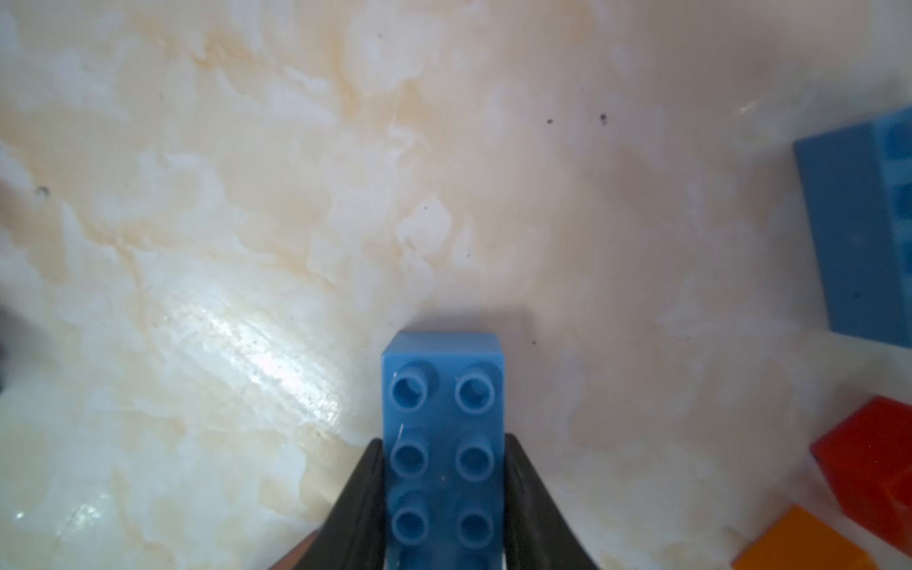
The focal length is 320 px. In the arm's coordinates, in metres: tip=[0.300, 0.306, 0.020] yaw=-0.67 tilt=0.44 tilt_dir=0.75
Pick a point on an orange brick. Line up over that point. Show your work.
Orange brick: at (799, 545)
Spot straight below the gripper: (448, 459)
Offset right in the picture ≈ 0.119 m
Offset up in the picture ≈ -0.033 m
Picture right, in the arm's axes = (cos(yaw), sin(yaw)) = (cos(-0.67), sin(-0.67)) = (0.784, -0.621)
Picture up, in the arm's axes = (-sin(yaw), cos(yaw)) = (0.621, 0.784)
Move = offset right × picture right + offset up × picture up = 0.119 × (0.784, -0.621) + (-0.033) × (0.621, 0.784) = (0.073, -0.100) m
Target = tip + move = (0.300, 0.306) + (0.073, -0.100) = (0.373, 0.206) m
Length of the move = √(0.073² + (-0.100)²) = 0.124 m
Lined up to begin with (within 0.02 m)? 0.124 ≥ 0.02, so no
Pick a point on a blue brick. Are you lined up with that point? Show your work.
Blue brick: at (441, 369)
Spot straight below the gripper: (448, 459)
Offset right in the picture ≈ -0.003 m
Offset up in the picture ≈ 0.030 m
Picture right, in the arm's axes = (cos(yaw), sin(yaw)) = (cos(-0.67), sin(-0.67)) = (0.784, -0.621)
Picture up, in the arm's axes = (-sin(yaw), cos(yaw)) = (0.621, 0.784)
Move = offset right × picture right + offset up × picture up = -0.003 × (0.784, -0.621) + 0.030 × (0.621, 0.784) = (0.016, 0.025) m
Target = tip + move = (0.300, 0.306) + (0.016, 0.025) = (0.316, 0.331) m
Length of the move = √(0.016² + 0.025²) = 0.030 m
Lined up (within 0.02 m)? 0.030 ≥ 0.02, so no
